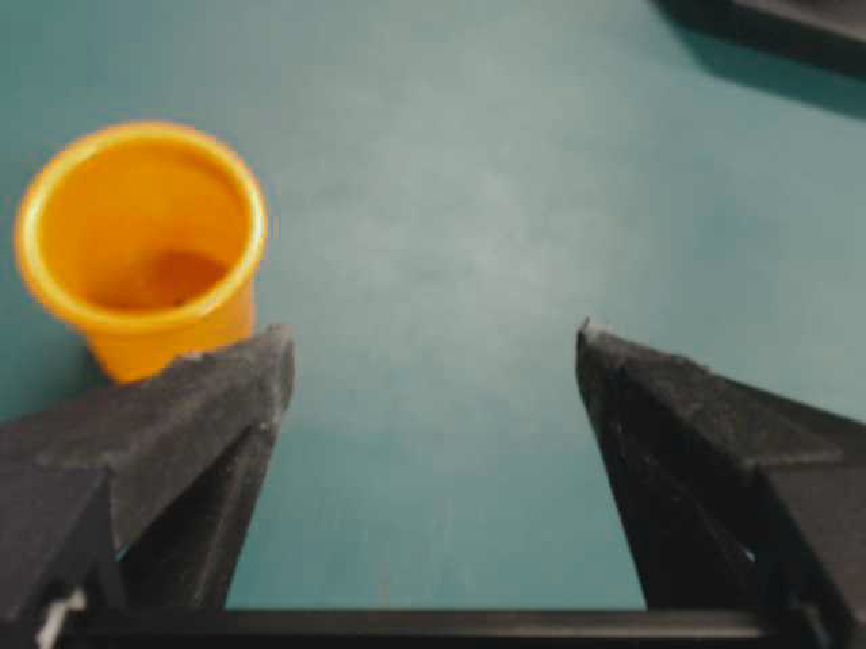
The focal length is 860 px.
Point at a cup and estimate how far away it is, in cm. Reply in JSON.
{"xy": [141, 230], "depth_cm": 26.2}
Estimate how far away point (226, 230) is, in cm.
25.6
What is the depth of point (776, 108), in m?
0.345
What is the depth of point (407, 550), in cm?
25.3
